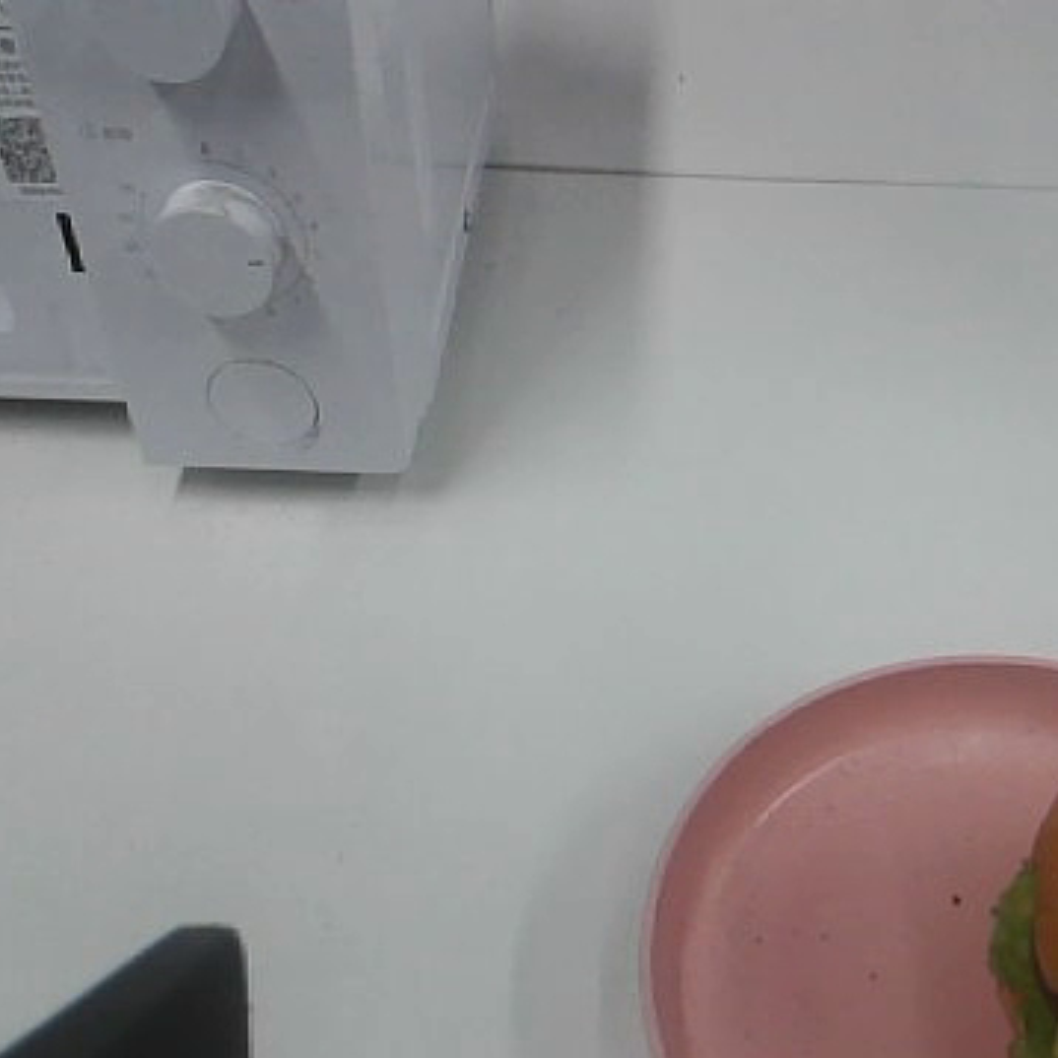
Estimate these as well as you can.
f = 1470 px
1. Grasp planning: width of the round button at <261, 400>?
Looks like 1.4 in.
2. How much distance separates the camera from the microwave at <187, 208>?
That's 16.4 in.
